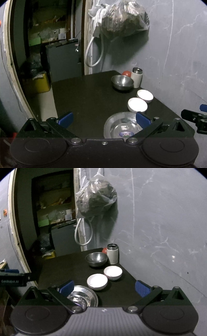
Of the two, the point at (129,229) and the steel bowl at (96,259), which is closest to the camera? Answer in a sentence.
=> Of the point at (129,229) and the steel bowl at (96,259), the camera is closer to the point at (129,229).
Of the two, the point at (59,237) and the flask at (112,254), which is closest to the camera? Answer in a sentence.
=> Of the point at (59,237) and the flask at (112,254), the camera is closer to the flask at (112,254).
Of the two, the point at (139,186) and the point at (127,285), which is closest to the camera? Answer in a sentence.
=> Of the point at (139,186) and the point at (127,285), the camera is closer to the point at (139,186).
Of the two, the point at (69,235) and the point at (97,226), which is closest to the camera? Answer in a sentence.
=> Of the point at (69,235) and the point at (97,226), the camera is closer to the point at (97,226).
